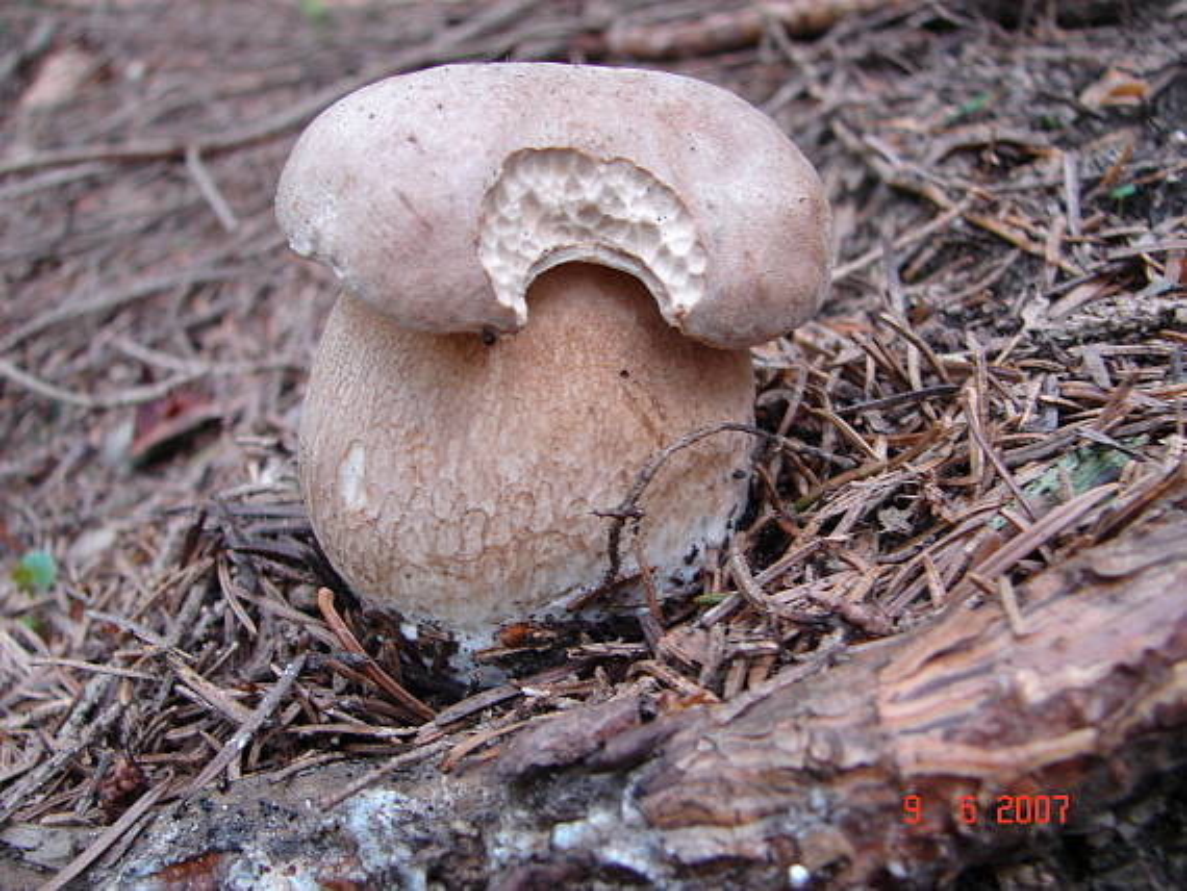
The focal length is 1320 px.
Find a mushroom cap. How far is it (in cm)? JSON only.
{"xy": [561, 196], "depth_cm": 20.5}
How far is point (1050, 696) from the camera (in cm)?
17.3
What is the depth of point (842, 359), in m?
0.281
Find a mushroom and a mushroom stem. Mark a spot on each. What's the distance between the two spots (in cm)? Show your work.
Mushroom: at (536, 323), depth ≈ 21.9 cm
Mushroom stem: at (517, 450), depth ≈ 21.9 cm
Gap in the image plane ≈ 2.1 cm
Depth gap = 21.9 − 21.9 = 0.0 cm
Total distance = √(gap in the image plane² + depth gap²) = √(2.1² + 0.0²) = 2.1 cm
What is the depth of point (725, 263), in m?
0.206
